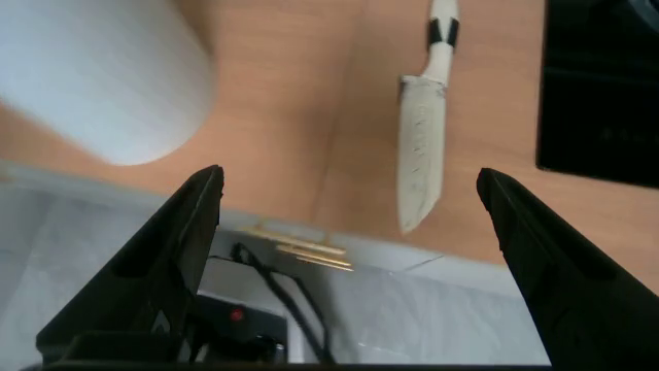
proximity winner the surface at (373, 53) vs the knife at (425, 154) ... knife at (425, 154)
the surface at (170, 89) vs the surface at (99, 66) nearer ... surface at (99, 66)
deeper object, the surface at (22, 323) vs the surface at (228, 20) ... surface at (22, 323)
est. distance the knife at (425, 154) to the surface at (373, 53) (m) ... 0.143
